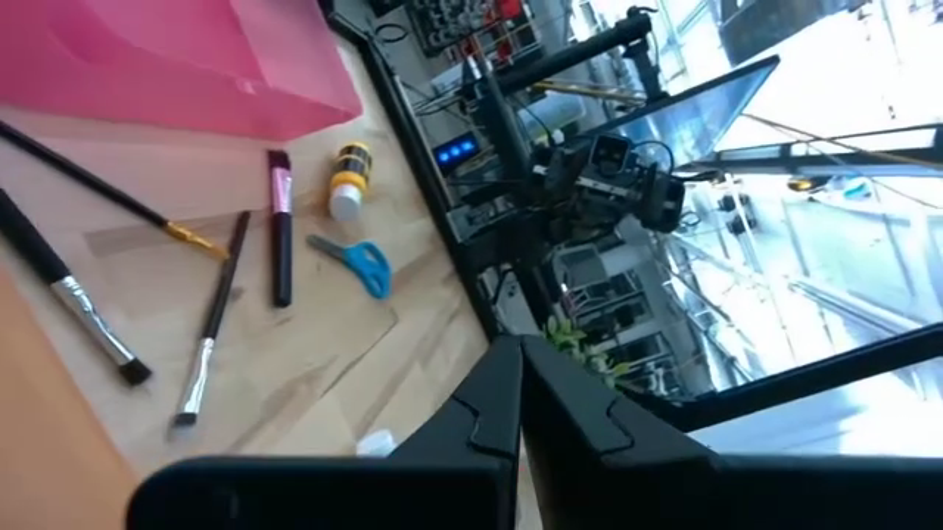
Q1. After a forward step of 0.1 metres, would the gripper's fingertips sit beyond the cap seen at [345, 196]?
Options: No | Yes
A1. No

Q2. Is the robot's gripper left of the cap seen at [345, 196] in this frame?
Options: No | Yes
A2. No

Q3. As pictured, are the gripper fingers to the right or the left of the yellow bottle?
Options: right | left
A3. right

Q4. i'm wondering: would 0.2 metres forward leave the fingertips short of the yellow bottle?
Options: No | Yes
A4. Yes

